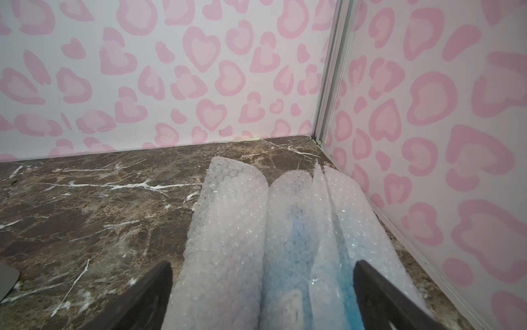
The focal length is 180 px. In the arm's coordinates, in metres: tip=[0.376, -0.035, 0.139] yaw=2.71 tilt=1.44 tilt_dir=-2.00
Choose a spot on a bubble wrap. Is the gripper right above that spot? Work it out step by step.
Bubble wrap: pixel (227, 229)
Spot straight below the gripper: below the image
Error right in the image ≈ -0.035 m
Error up in the image ≈ 0.066 m
Image right, in the arm's axes = (cos(yaw), sin(yaw)) = (cos(2.71), sin(2.71)) = (-0.908, 0.418)
Image up, in the arm's axes = (-sin(yaw), cos(yaw)) = (-0.418, -0.908)
Move = error right × image right + error up × image up = -0.035 × (-0.908, 0.418) + 0.066 × (-0.418, -0.908) = (0.004, -0.075) m
Target = tip + move = (0.376, -0.035) + (0.004, -0.075) = (0.380, -0.110) m
Distance to move = √(0.004² + (-0.075)²) = 0.075 m
Lined up (within 0.02 m)? 0.075 ≥ 0.02, so no
